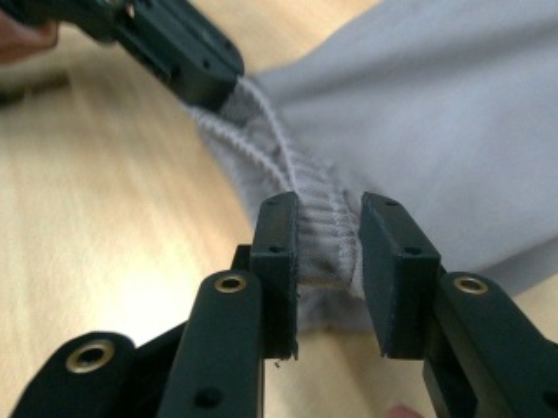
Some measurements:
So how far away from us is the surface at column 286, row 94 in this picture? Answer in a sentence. The surface at column 286, row 94 sits about 18.8 centimetres away.
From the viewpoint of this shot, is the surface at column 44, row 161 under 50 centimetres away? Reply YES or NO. YES
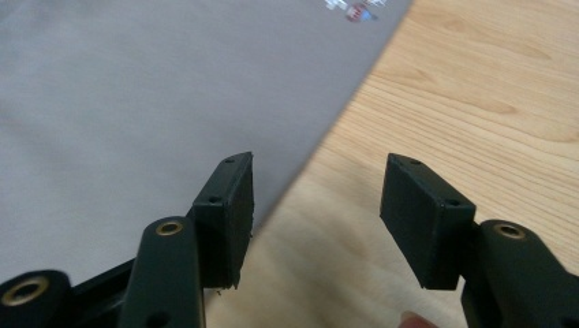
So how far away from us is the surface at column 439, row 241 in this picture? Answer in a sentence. The surface at column 439, row 241 sits about 7.1 centimetres away.
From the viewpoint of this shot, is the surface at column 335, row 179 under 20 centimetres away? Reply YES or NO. YES
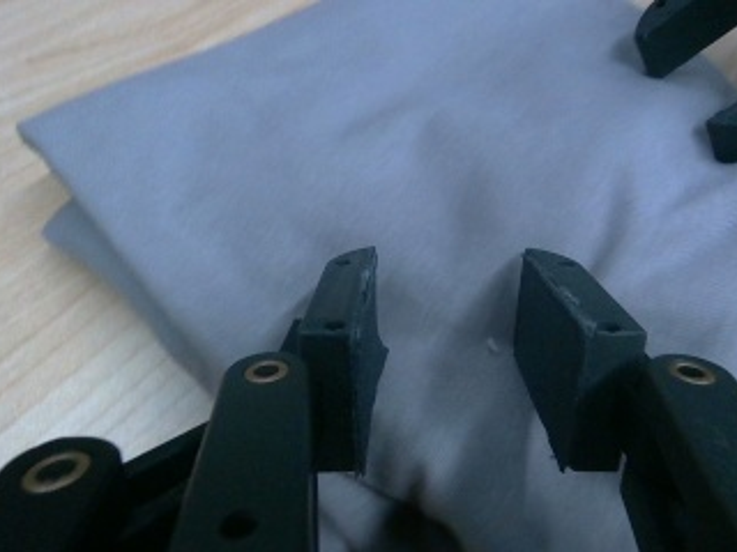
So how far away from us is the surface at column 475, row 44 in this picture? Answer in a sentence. The surface at column 475, row 44 sits about 19.0 centimetres away.
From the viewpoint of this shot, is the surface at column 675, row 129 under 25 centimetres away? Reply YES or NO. YES
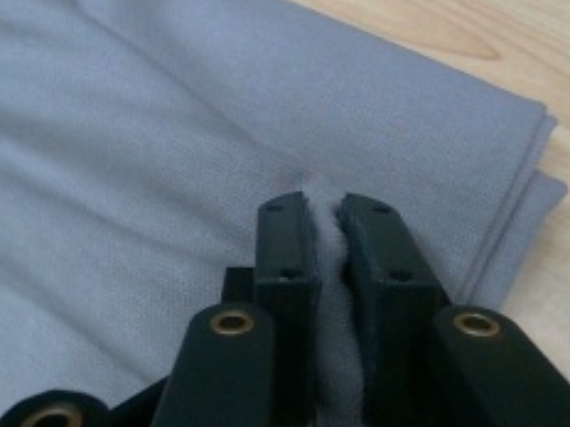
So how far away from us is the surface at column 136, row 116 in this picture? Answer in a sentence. The surface at column 136, row 116 sits about 10.7 centimetres away.
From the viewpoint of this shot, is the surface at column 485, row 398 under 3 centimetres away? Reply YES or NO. NO
